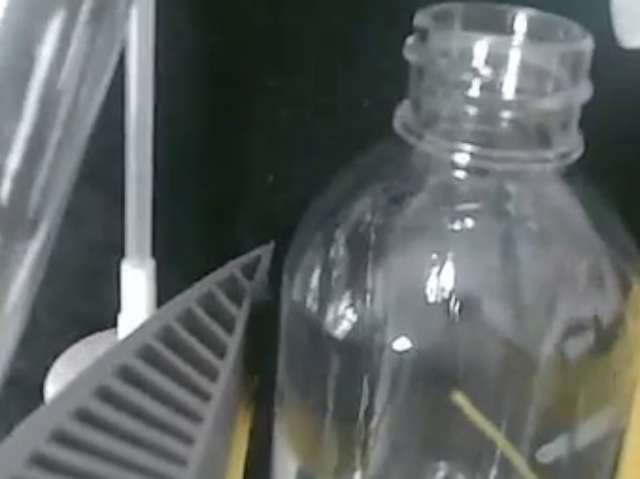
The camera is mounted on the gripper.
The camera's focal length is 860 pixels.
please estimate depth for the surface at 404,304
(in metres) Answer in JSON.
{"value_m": 0.092}
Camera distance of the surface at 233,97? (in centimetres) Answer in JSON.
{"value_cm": 12.0}
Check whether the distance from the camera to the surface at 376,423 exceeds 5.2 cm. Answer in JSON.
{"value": true}
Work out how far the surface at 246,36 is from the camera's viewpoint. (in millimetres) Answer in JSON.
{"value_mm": 116}
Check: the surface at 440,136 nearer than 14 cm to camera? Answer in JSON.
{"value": true}
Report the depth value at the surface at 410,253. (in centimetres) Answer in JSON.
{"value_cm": 9.3}
